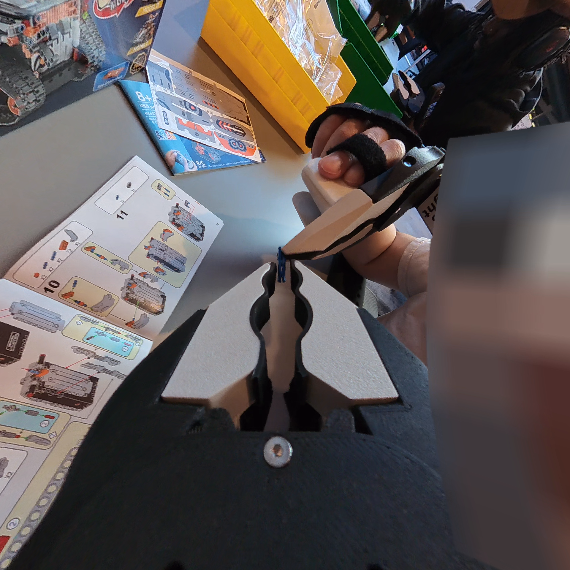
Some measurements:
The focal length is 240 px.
Estimate depth: the sticker sheet located at (200, 108). Report lengths in inches.

14.4

The spot at (142, 252) vs the grey table located at (253, 197), which is nearer the lens?

spot at (142, 252)

What's the camera's distance to the open instruction booklet located at (92, 277) in inches?

8.8

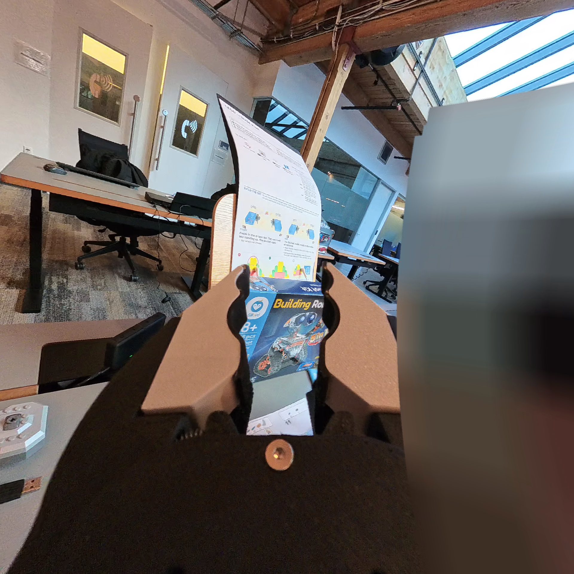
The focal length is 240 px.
Estimate depth: the upright blue toy box located at (285, 332). Report lengths in inches.

18.6

The spot at (87, 16) vs the curled printed sheet located at (273, 192), which is nearer the lens?

curled printed sheet located at (273, 192)

What's the camera's distance to the spot at (189, 242) in inches?

139.5

